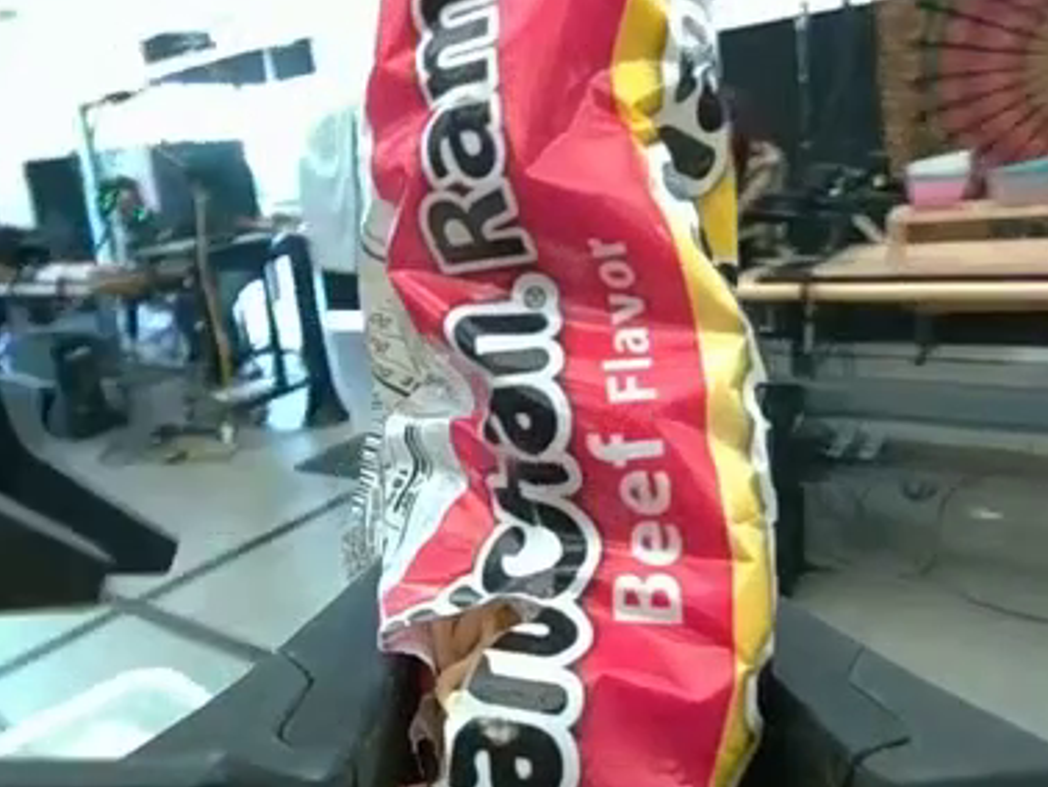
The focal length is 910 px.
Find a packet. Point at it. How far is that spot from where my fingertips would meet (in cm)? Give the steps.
Where the fingertips would meet: pixel (551, 567), depth ≈ 10.9 cm
Packet: pixel (566, 497), depth ≈ 7.4 cm
Forward = object depth - fingertip depth = 7.4 - 10.9 = -3.5 cm
Right of the fingertips ≈ -0.2 cm
Down from the fingertips ≈ -1.2 cm
Straight-line distance = sqrt(forward^2 + right^2 + down^2) = sqrt((-3.5)^2 + (-0.2)^2 + (-1.2)^2) = 3.7 cm
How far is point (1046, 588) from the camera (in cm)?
235.3
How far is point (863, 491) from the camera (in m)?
2.994
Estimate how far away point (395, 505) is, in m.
0.084
